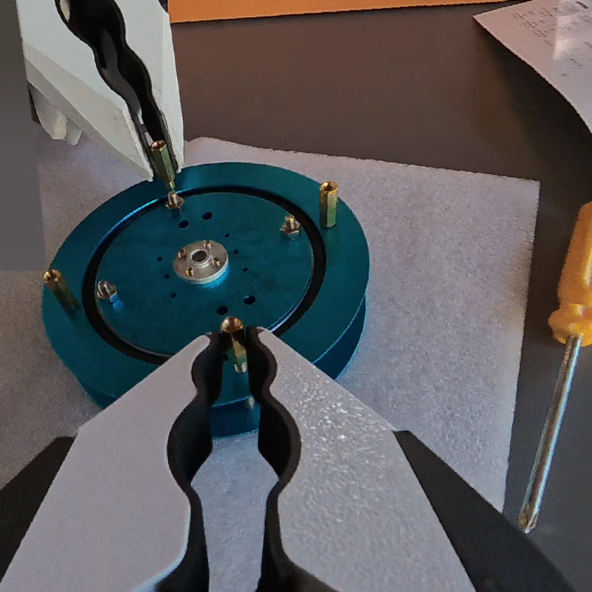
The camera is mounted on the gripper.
Question: Which one is less deep in the scene, the point at (227, 524) or the point at (339, 437)?
a. the point at (339, 437)
b. the point at (227, 524)
Answer: a. the point at (339, 437)

Question: Which one is less deep in the scene, the point at (360, 326) or the point at (382, 74)?
a. the point at (382, 74)
b. the point at (360, 326)
Answer: b. the point at (360, 326)

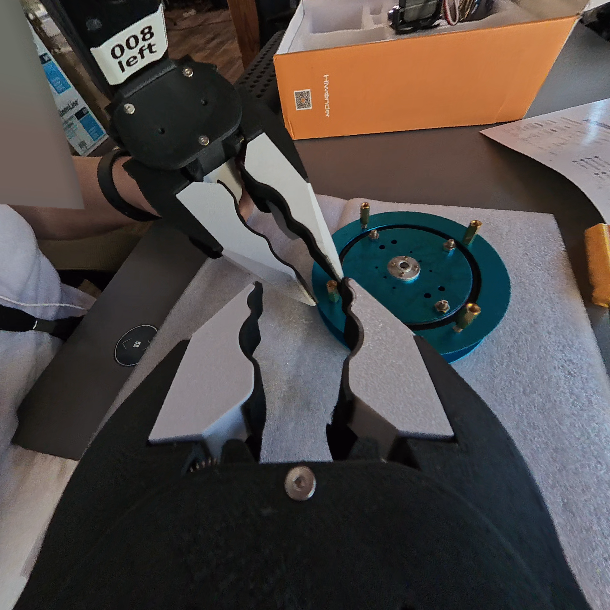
Question: Which one is less deep in the scene, the point at (131, 409) or the point at (335, 134)?
a. the point at (131, 409)
b. the point at (335, 134)
Answer: a. the point at (131, 409)

Question: Which one is less deep in the scene, the point at (488, 29) or the point at (421, 245)?
a. the point at (488, 29)
b. the point at (421, 245)
Answer: b. the point at (421, 245)

